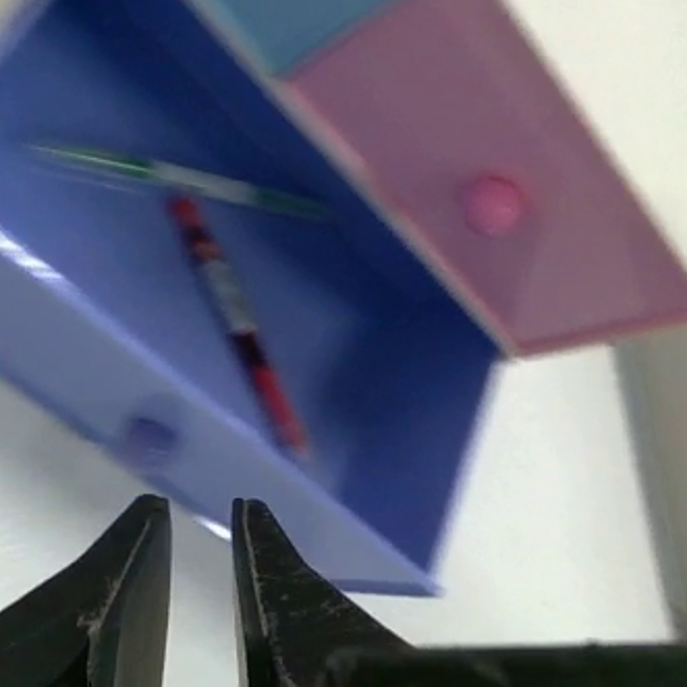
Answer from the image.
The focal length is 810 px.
Input: Determine whether the pink knob seen at (497, 204) is narrower than 3 centimetres.
A: Yes B: No
Output: A
Input: For this image, determine the depth of the pink knob seen at (497, 204).
A: 57 centimetres B: 26 centimetres C: 39 centimetres
Output: B
Input: Guess how far the pink drawer seen at (436, 100) is from the lens.
A: 14 centimetres B: 45 centimetres C: 83 centimetres D: 25 centimetres
Output: D
